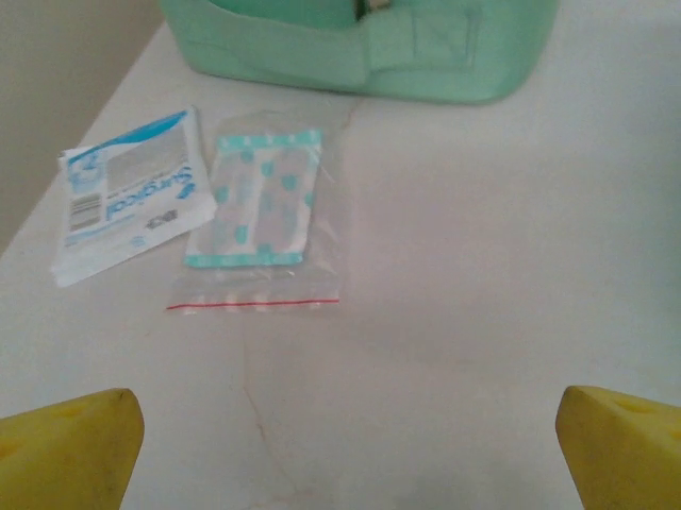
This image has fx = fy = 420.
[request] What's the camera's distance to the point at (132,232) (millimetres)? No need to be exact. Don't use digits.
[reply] Two hundred thirty-two millimetres
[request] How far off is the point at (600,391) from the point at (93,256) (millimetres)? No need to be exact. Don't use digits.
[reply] Two hundred forty millimetres
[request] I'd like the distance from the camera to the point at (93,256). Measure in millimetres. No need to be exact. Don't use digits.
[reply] Two hundred twenty-nine millimetres
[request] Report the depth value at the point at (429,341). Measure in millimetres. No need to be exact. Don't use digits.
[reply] One hundred seventy-six millimetres
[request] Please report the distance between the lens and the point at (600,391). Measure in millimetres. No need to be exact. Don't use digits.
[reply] Eighty-six millimetres
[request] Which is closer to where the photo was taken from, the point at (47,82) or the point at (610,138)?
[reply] The point at (610,138)
